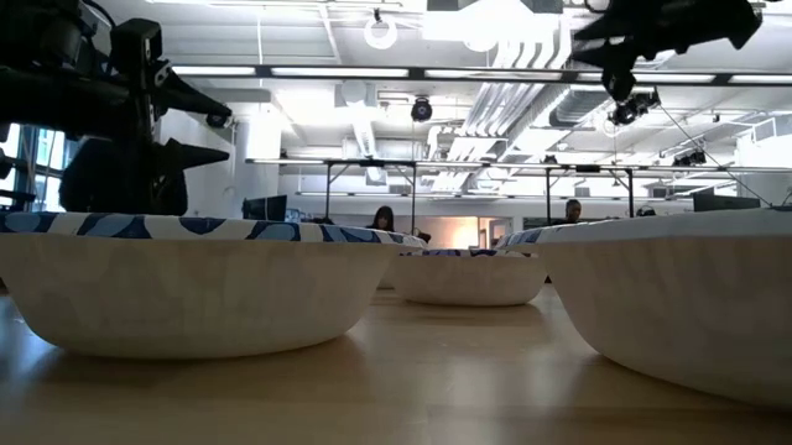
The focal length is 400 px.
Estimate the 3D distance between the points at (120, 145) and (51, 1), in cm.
14.3
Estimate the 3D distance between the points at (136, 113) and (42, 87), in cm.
7.7
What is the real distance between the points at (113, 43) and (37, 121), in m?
0.116
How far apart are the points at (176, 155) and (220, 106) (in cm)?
7.4
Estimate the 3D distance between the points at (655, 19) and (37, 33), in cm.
67.0
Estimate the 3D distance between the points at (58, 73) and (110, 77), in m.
0.041
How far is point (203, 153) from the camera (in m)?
0.450
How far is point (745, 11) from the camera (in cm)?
48.8
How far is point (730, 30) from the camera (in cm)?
50.5
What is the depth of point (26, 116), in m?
0.381
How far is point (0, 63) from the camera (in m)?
0.371
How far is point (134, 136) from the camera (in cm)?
42.8
